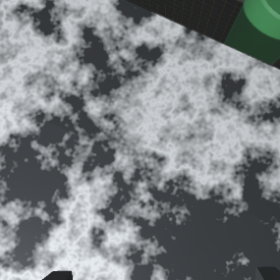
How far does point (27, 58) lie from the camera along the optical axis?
39.2cm

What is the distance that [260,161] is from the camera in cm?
36.5

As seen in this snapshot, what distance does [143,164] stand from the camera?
1.229 feet

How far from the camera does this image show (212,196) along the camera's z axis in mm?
367

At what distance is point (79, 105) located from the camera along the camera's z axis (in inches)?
15.12

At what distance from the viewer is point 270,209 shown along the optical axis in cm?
36.1

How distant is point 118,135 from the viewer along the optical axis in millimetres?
379
